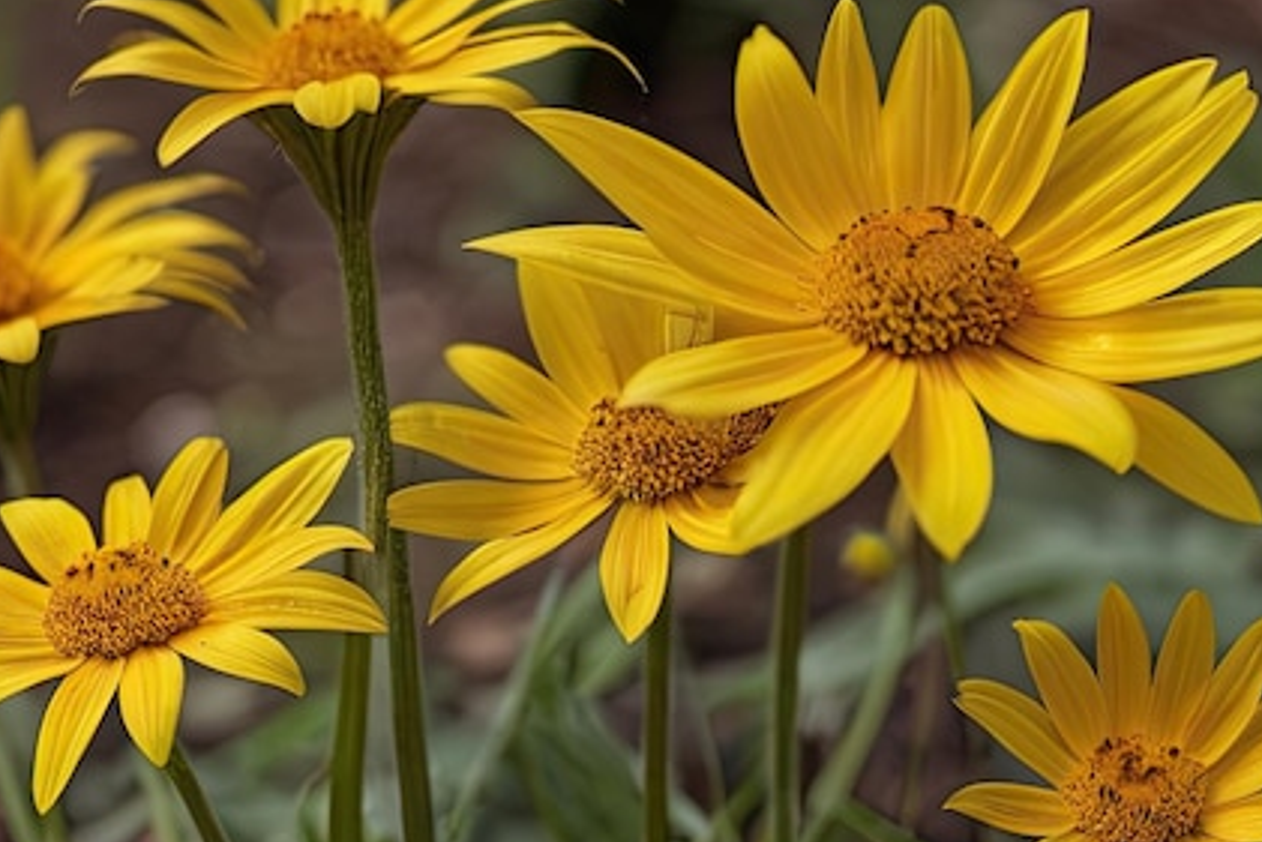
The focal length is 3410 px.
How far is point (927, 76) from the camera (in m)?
0.258
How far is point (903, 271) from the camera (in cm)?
24.8
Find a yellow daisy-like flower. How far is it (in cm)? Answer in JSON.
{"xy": [945, 268], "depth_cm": 24.7}
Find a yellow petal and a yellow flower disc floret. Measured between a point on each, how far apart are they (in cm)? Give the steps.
Yellow petal: pixel (1182, 334), depth ≈ 24.2 cm
Yellow flower disc floret: pixel (921, 283), depth ≈ 24.6 cm
Offset in the image plane ≈ 1.8 cm
Depth offset = 24.6 - 24.2 = 0.4 cm
Straight-line distance = √(offset in the image plane² + depth offset²) = √(1.8² + 0.4²) = 1.8 cm
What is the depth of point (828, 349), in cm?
24.7
